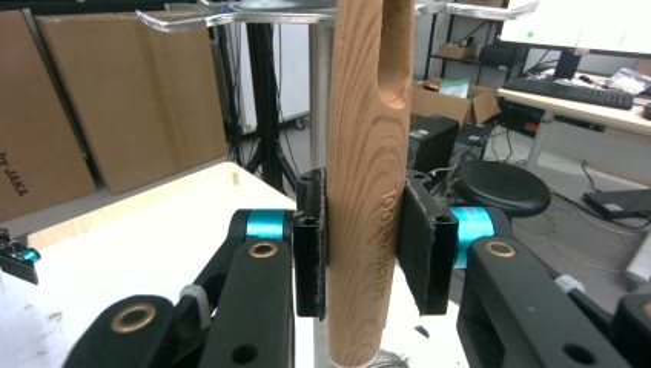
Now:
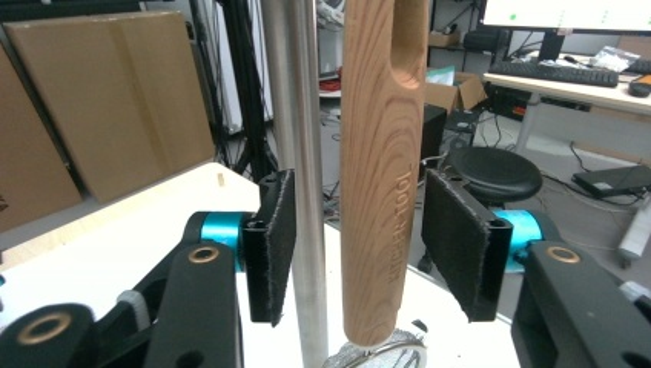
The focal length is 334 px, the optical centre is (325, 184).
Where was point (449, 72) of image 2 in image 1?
[463, 85]
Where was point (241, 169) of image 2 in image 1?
[253, 169]
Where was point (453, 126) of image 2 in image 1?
[464, 139]
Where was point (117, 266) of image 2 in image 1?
[135, 255]
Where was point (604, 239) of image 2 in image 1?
[611, 262]
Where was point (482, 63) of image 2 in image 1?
[498, 78]
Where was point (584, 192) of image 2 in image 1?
[593, 212]
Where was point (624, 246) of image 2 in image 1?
[631, 269]
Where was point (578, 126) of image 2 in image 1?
[590, 146]
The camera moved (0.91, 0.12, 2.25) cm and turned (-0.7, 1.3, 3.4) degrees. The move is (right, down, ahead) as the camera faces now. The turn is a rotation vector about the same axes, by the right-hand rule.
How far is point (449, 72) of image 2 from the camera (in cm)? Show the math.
Match in image 1: (463, 85)
Lens distortion: small
Without the rotation = (463, 85) rotated by (0.7, -1.3, -3.4) degrees = (449, 74)
Parallax in y = 74 - 72 = 2 px, too small to triangulate
Depth by eye ≈ 263.6 cm
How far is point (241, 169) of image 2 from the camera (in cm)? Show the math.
Match in image 1: (253, 169)
Lens distortion: small
Without the rotation = (253, 169) rotated by (0.7, -1.3, -3.4) degrees = (244, 169)
Parallax in x = 244 - 241 = 3 px, too small to triangulate
Depth by eye ≈ 163.3 cm
